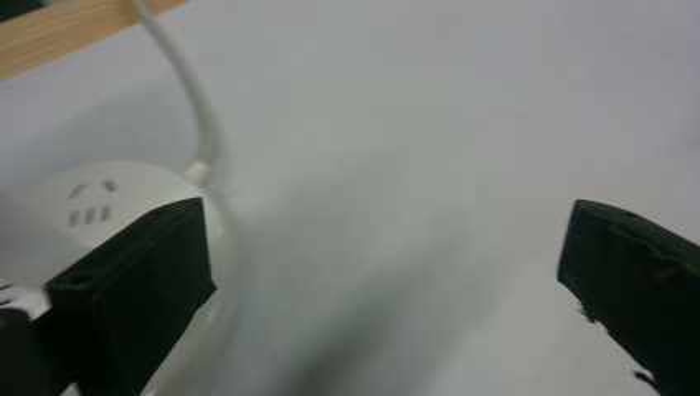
1. Need depth of the spot at pixel x=365, y=55 from the camera.
26.0 cm
2. Need depth of the spot at pixel x=210, y=93 from the camera.
23.6 cm
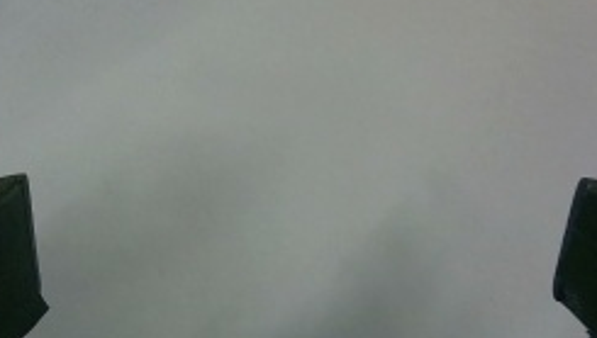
3. Need depth of the spot at pixel x=232, y=173 from the camera.
16.8 cm
4. Need depth of the spot at pixel x=381, y=183 from the camera.
17.8 cm
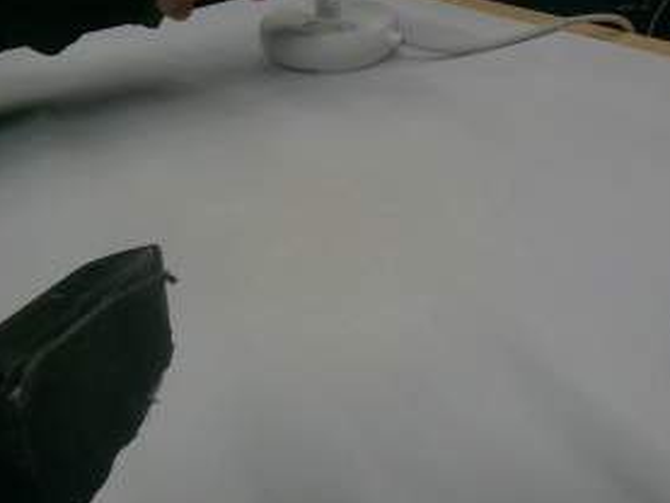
5. Need depth of the spot at pixel x=419, y=66 from the camera.
41.6 cm
6. Need depth of the spot at pixel x=165, y=153 from the camera.
33.4 cm
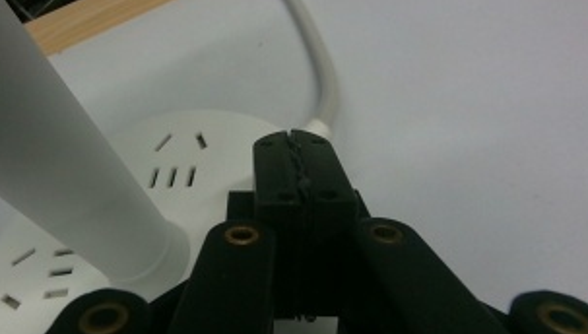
7. Need depth of the spot at pixel x=470, y=204 from the camera.
14.7 cm
8. Need depth of the spot at pixel x=134, y=119 from the camera.
19.6 cm
